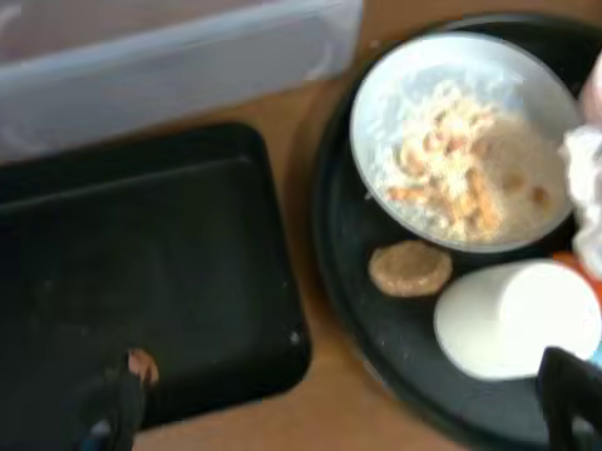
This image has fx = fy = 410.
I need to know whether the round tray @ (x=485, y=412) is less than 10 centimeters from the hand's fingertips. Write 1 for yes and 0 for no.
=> 0
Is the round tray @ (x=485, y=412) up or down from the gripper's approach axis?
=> down
